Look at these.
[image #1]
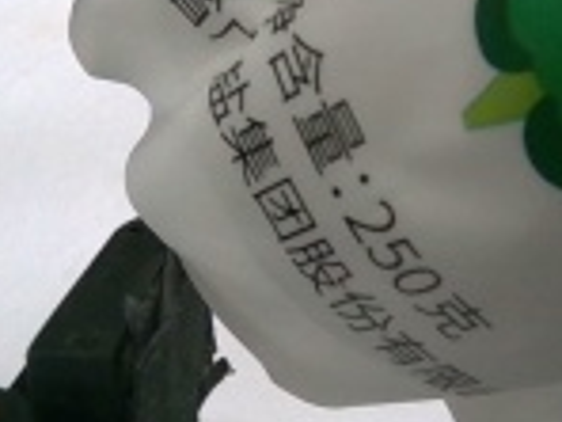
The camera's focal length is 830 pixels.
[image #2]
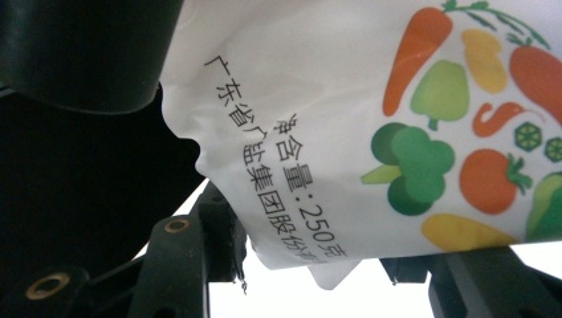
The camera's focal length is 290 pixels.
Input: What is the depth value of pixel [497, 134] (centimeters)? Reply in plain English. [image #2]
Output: The range from the camera to pixel [497, 134] is 5.6 centimeters.
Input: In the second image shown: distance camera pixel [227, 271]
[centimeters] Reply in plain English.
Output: Pixel [227, 271] appears at a camera distance of 8.2 centimeters.
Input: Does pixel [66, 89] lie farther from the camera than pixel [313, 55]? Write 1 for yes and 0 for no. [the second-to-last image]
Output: 1
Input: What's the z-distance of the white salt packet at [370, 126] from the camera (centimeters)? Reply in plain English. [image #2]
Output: The white salt packet at [370, 126] is at a depth of 6.1 centimeters.
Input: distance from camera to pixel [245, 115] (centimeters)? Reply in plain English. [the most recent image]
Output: Pixel [245, 115] is at a depth of 7.2 centimeters.
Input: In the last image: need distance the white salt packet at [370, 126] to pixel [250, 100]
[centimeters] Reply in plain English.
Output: The 3D distance between the white salt packet at [370, 126] and pixel [250, 100] comes to 2.9 centimeters.
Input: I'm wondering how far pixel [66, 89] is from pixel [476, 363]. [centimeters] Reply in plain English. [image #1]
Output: Pixel [66, 89] lies at a distance from pixel [476, 363] of about 26.0 centimeters.
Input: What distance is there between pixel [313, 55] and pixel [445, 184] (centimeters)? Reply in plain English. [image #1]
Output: The vector from pixel [313, 55] to pixel [445, 184] has a length of 1.4 centimeters.
